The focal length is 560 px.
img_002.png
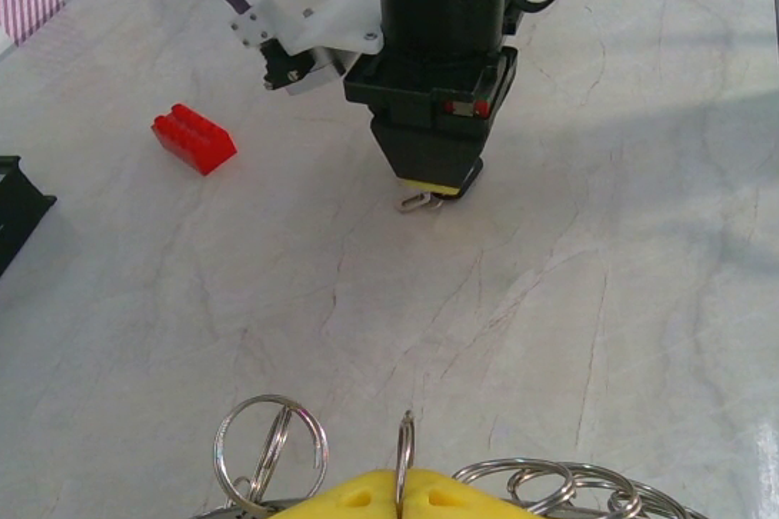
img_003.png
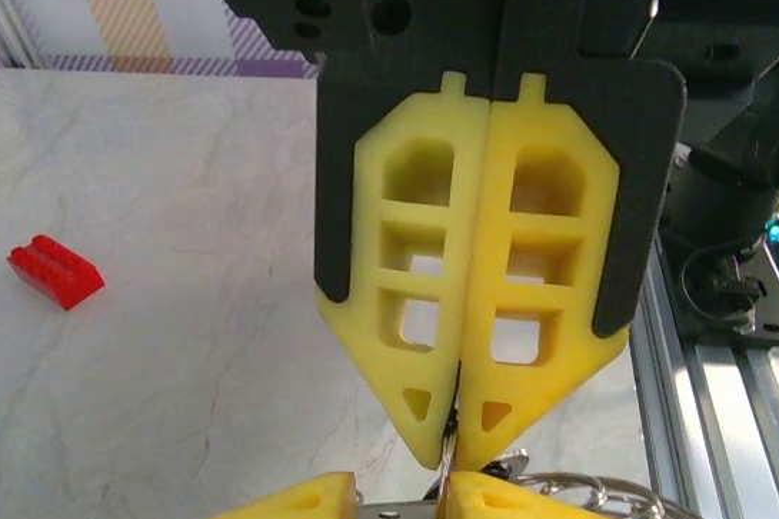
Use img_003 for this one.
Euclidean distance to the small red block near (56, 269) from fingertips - 0.38m.
